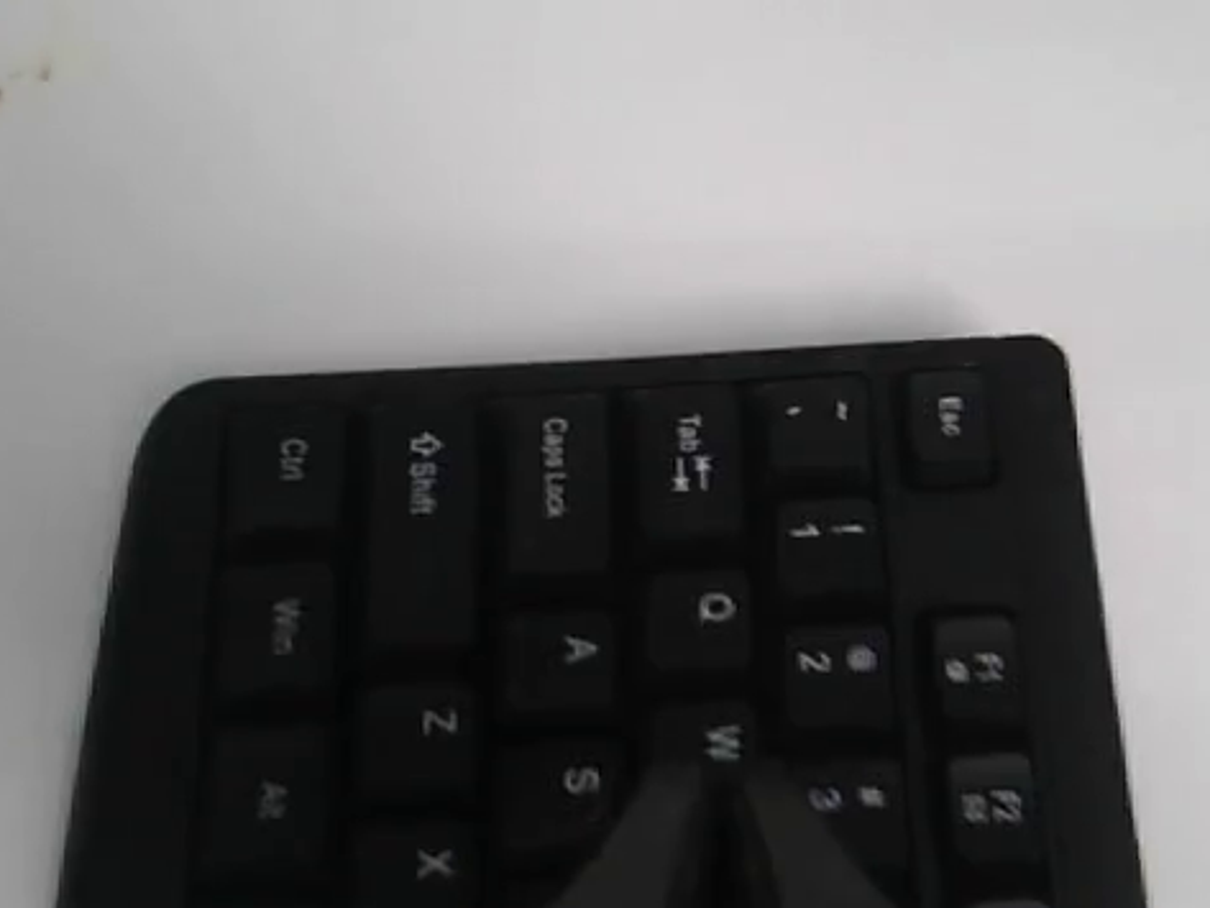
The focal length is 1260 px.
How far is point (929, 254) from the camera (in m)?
0.213
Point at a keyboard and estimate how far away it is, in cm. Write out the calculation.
Location: (423, 607)
Edges: (73, 815), (1111, 684)
Size in pixels = √((1111 - 73)² + (815 - 684)²) = 1046 px
Real size ≈ 14.2 cm
Distance = focal length · real size / size in pixels = 1260 · 14.2 / 1046 = 17.1 cm
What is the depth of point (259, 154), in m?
0.216
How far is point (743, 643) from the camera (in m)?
0.172
